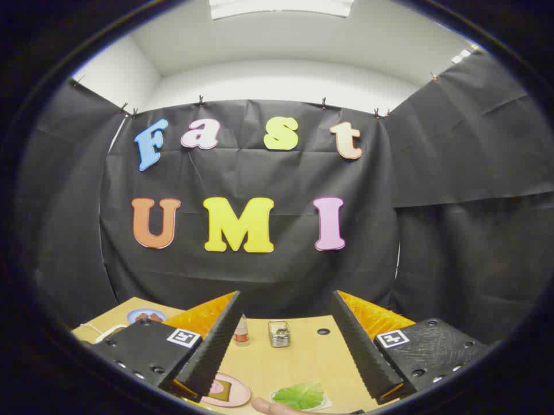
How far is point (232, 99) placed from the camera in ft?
3.309

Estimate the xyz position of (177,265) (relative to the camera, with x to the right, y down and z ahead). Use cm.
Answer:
(-53.3, 34.2, 83.3)

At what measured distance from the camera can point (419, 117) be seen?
720 mm

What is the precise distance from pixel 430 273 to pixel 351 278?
44.5cm

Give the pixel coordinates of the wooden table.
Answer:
(301, 363)

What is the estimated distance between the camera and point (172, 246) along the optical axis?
84.5cm

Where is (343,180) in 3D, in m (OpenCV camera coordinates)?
(0.364, -0.173, 0.979)

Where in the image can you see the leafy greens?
(299, 396)

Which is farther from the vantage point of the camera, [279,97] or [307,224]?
[279,97]

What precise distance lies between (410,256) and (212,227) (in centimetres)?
104.6

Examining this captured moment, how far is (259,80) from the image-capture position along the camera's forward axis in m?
1.048

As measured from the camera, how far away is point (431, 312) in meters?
0.491

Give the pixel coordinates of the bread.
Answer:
[220, 389]

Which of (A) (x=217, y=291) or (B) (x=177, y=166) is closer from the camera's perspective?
(A) (x=217, y=291)

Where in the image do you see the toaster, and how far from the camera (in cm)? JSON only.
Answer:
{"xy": [279, 334], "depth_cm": 48.7}

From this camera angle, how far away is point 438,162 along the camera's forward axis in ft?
2.082

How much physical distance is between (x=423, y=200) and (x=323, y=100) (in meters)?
0.993

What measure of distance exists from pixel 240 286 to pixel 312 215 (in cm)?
56.0

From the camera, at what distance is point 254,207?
36.43 inches

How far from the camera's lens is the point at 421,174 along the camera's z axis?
0.753m
